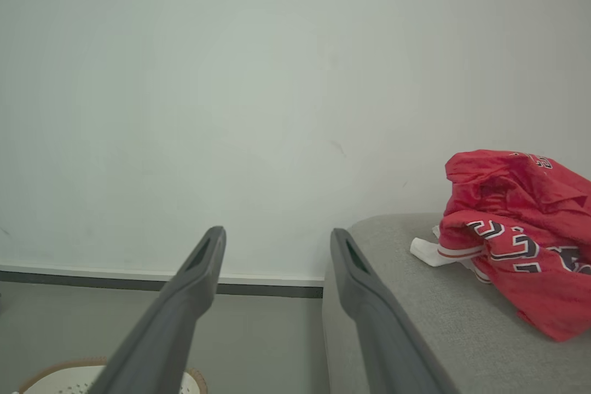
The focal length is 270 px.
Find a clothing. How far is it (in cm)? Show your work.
Pixel: (528, 219)
Edges: (533, 155), (533, 325)
Span in pixels = 325 - 155 = 170 px
Actual span: about 16.3 cm
Distance = focal length * actual span / span in pixels = 270 * 16.3 / 170 = 25.9 cm
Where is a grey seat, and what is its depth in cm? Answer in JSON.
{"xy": [499, 357], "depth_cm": 22.5}
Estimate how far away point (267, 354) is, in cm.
60.9
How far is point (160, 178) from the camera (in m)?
0.63
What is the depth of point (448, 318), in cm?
27.1
